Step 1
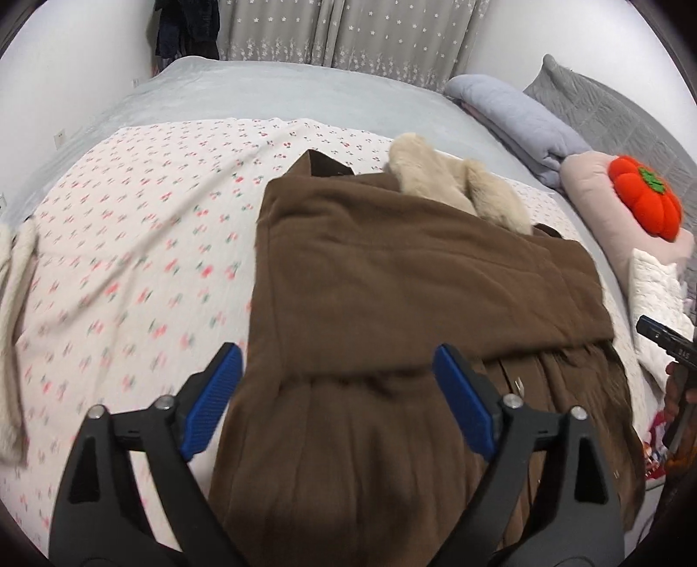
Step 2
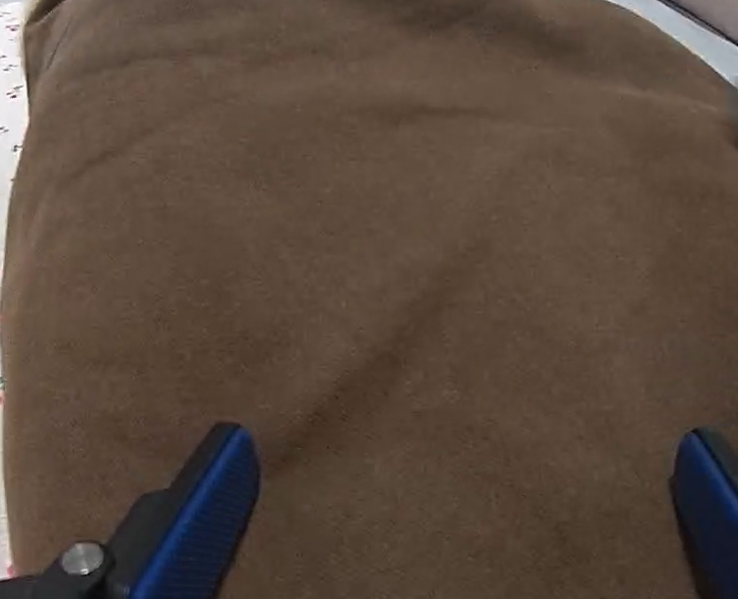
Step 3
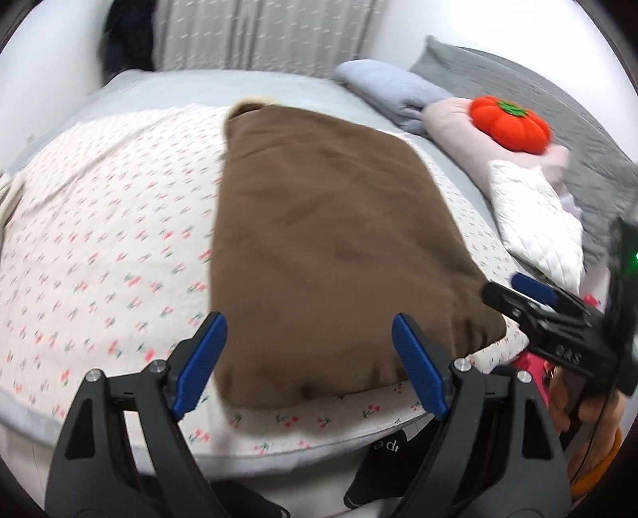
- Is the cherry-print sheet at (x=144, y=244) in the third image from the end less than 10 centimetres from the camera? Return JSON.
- {"estimate": false}
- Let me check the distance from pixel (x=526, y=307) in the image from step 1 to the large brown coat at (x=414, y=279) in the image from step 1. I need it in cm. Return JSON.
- {"estimate_cm": 13.8}
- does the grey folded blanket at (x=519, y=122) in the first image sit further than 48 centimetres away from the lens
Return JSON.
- {"estimate": true}
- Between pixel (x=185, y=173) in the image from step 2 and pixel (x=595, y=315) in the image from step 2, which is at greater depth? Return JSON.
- {"estimate": "pixel (x=185, y=173) in the image from step 2"}
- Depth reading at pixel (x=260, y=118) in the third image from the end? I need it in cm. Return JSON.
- {"estimate_cm": 46.0}
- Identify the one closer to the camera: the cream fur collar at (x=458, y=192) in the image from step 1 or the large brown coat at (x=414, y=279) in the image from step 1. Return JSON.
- {"estimate": "large brown coat"}
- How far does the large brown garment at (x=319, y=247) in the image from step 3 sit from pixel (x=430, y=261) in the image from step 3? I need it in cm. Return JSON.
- {"estimate_cm": 10.0}
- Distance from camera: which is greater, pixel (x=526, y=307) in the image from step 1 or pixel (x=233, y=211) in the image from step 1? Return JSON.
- {"estimate": "pixel (x=233, y=211) in the image from step 1"}
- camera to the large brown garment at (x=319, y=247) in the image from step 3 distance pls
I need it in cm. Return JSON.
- {"estimate_cm": 18.1}
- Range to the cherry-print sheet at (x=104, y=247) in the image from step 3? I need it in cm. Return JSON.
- {"estimate_cm": 22.1}
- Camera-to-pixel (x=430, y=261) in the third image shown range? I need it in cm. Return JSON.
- {"estimate_cm": 19.6}
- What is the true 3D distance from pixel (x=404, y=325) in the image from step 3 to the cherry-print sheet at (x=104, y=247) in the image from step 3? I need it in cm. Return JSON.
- {"estimate_cm": 31.7}
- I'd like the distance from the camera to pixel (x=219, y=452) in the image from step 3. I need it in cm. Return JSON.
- {"estimate_cm": 13.7}
